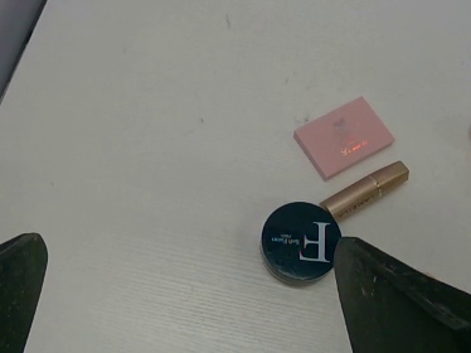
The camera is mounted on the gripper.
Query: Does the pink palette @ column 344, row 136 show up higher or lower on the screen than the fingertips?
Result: higher
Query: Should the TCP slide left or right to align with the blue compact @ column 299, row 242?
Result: right
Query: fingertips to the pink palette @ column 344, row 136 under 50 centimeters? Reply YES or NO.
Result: YES
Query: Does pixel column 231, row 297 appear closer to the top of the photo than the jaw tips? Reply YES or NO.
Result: NO
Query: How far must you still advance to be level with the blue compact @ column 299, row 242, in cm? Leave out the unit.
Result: 13.0
